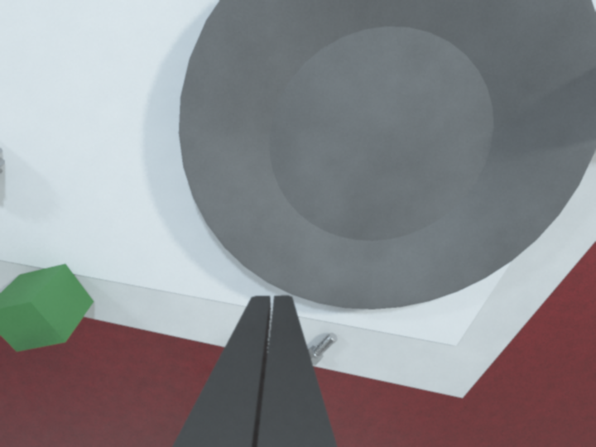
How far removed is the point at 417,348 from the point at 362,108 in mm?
207

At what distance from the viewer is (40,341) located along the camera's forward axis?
0.260 metres

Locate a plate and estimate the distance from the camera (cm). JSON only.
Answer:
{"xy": [386, 138], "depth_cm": 21.5}

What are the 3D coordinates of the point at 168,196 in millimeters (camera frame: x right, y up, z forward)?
(-84, 17, 243)

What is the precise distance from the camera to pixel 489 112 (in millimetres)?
206

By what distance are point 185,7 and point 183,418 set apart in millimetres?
2232

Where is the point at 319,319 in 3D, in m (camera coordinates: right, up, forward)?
(0.017, -0.075, 0.296)

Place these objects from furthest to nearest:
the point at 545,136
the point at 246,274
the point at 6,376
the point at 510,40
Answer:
the point at 6,376 → the point at 246,274 → the point at 545,136 → the point at 510,40

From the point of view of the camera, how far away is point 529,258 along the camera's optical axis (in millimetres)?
261

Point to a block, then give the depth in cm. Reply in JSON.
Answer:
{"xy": [42, 308], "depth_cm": 24.8}

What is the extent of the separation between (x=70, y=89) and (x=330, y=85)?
144 millimetres

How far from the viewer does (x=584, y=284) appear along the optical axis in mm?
1463

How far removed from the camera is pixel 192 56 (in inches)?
7.14

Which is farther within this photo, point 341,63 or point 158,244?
point 158,244

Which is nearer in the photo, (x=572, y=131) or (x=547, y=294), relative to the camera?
(x=572, y=131)

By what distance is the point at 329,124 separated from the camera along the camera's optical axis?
212 mm

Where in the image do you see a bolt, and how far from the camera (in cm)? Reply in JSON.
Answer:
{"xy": [321, 348], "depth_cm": 30.2}

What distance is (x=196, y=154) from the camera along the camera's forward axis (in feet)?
0.685

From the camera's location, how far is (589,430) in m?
1.961

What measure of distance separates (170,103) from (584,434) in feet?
8.681
